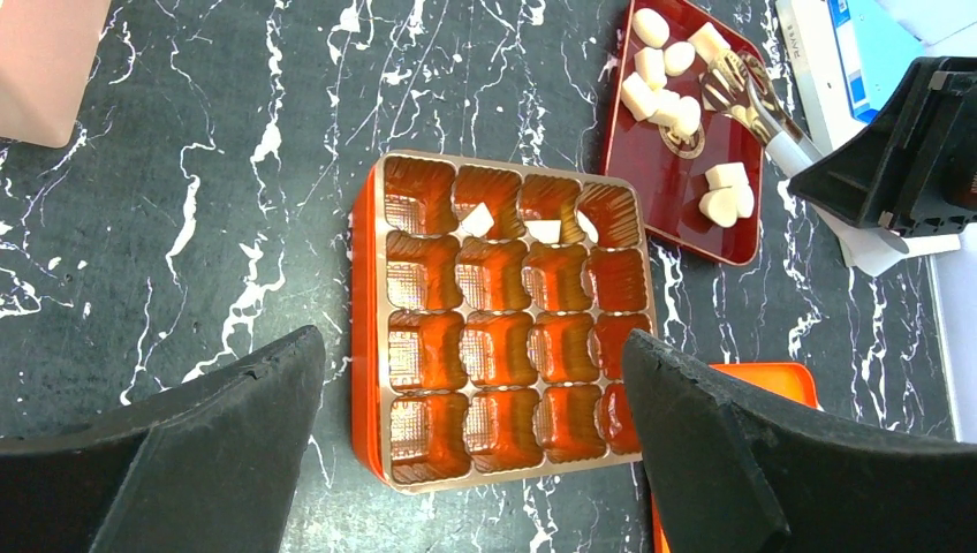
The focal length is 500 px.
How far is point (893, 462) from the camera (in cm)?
5.2
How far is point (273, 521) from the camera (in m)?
0.11
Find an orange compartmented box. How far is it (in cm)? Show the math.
Position in the image: (497, 313)
Edge pixels: (502, 479), (504, 163)
Size in pixels = √((504 - 502)² + (479 - 163)²) = 316 px
Actual size ≈ 17.8 cm
Distance from the camera = focal length · actual size / size in pixels = 500 · 17.8 / 316 = 28.2 cm
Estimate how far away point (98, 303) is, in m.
0.26
